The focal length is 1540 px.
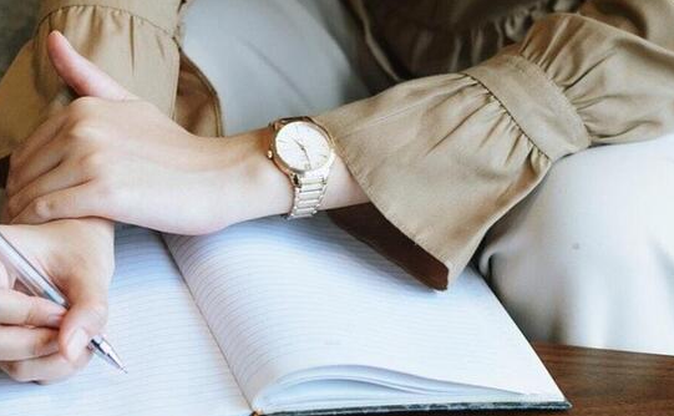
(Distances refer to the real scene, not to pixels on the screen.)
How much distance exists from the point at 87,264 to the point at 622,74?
40 centimetres

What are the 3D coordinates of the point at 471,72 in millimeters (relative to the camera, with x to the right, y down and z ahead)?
(90, -90, 1033)

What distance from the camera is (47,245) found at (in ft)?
2.98

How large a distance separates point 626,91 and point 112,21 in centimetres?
37

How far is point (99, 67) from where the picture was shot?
108cm

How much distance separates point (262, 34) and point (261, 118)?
0.07 metres

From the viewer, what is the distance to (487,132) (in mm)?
1013

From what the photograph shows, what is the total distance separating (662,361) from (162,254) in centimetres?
32

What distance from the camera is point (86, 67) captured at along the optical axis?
1023 mm

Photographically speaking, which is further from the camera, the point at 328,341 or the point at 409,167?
the point at 409,167

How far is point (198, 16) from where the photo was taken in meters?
1.26

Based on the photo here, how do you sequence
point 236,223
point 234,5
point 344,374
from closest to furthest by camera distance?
1. point 344,374
2. point 236,223
3. point 234,5

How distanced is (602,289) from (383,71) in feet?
1.35

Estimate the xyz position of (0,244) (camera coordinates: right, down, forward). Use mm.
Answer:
(-183, 20, 847)

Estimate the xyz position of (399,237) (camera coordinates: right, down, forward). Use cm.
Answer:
(4, 2, 99)

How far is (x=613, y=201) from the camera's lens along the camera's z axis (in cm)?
105

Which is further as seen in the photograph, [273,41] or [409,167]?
[273,41]

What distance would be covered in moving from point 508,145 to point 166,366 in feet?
0.97

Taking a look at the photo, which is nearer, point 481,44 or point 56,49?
point 56,49

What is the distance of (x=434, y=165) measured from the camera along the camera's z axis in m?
1.00

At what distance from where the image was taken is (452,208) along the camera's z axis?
993mm

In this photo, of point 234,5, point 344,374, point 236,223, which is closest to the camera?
point 344,374

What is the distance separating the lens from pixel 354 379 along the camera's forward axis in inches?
32.7
